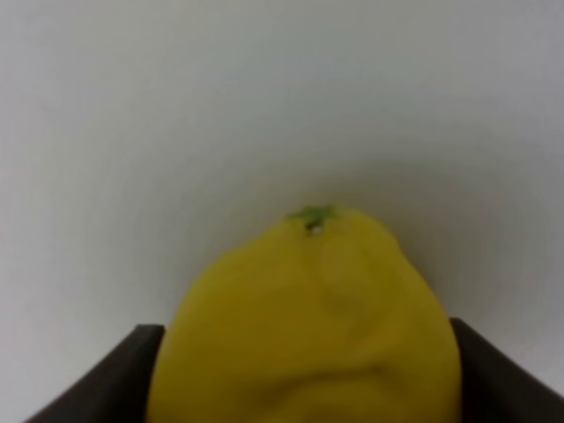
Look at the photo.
Operator: Taking depth into account, what's the distance between point 522,350 and point 423,82 (inches)? Number only.
Robot: 2.4
Operator: Please give distance of point 324,145 from point 449,173. (Unit: inches) Number only.
Robot: 1.2
Operator: Work out how far point 174,148 is from the camera's viewpoint. (Unit: inches) Number only.
Robot: 5.1
Operator: For this image, determine the depth of point 423,82. (Unit: inches) Number only.
Robot: 4.8
